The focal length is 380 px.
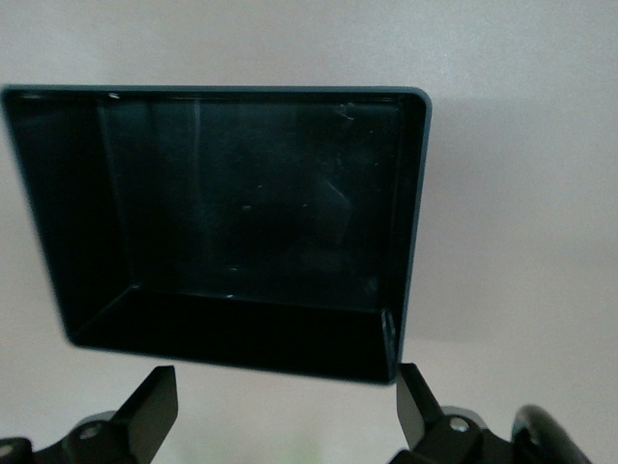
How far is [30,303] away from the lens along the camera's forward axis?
50.6 centimetres

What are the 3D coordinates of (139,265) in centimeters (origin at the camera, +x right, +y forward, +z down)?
(-20.9, 45.3, 3.9)

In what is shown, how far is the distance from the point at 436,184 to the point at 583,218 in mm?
139

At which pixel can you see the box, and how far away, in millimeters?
[241,213], 403 millimeters

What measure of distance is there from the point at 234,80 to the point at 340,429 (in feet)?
1.449

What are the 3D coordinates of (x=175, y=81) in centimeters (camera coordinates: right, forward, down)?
(-13.4, 36.5, -14.9)

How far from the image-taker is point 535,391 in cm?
42.1

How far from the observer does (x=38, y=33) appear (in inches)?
14.60

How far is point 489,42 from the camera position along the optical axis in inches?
12.14

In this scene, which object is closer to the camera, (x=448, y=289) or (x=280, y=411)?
(x=448, y=289)

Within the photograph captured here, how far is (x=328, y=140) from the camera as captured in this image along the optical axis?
14.17 inches

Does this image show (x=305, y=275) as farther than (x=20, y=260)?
No

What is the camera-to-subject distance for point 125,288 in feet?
1.476

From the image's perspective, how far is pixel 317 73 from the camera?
1.116 ft

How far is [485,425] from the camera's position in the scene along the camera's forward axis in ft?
1.473

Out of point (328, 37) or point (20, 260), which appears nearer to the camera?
point (328, 37)

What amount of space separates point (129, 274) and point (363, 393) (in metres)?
0.324

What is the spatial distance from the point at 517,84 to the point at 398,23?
11.4 centimetres
